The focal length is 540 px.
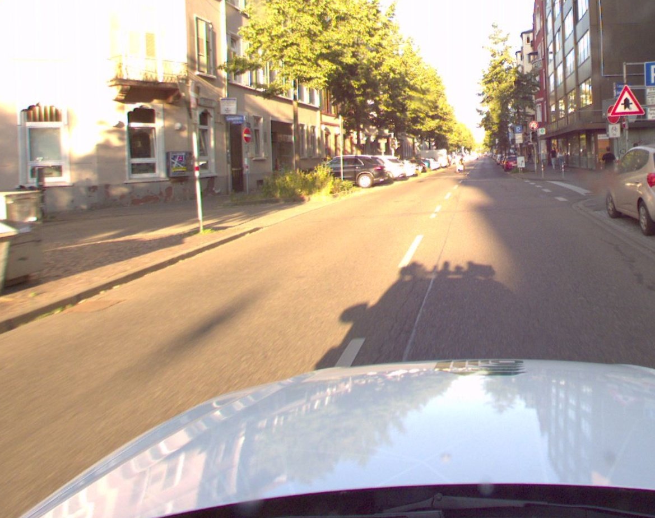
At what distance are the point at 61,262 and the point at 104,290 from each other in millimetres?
2082

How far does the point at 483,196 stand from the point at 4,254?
1464 cm

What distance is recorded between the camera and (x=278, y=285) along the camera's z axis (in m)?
7.08

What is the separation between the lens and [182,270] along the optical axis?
8866mm

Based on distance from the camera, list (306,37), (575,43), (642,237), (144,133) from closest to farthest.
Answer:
1. (642,237)
2. (306,37)
3. (144,133)
4. (575,43)

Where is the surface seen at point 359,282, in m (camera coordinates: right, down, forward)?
(0.44, 0.28, 6.92)

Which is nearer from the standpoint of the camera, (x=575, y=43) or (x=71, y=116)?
(x=71, y=116)

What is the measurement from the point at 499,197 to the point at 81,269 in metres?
12.9

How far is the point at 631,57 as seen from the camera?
2909cm

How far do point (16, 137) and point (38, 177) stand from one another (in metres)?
1.57

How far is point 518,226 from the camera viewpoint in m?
10.6

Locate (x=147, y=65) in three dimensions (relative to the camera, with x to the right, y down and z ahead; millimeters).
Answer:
(-6970, -7730, 23451)

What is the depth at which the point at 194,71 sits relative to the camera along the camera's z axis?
82.8 feet

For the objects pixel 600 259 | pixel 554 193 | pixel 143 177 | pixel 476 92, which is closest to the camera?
pixel 600 259

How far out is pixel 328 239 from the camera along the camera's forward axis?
10.7m

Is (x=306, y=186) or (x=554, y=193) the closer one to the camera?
(x=554, y=193)

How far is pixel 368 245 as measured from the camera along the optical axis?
377 inches

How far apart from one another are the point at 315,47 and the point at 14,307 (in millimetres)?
17642

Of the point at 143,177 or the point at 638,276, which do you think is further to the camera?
the point at 143,177

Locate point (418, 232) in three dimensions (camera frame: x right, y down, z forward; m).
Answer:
(1.79, -0.46, 10.58)

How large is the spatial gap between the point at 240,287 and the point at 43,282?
8.16 feet

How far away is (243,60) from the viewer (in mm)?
24415

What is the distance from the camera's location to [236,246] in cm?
1070
